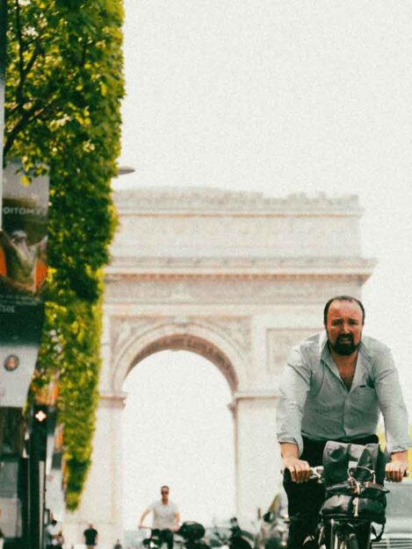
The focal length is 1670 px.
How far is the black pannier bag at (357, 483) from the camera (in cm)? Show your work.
Endpoints: (354, 443), (354, 521)
Real size ≈ 35.4 cm
Apparent size = 521 - 443 = 78 px
Depth = focal length × real size / apparent size = 1670 × 35.4 / 78 = 757.9 cm
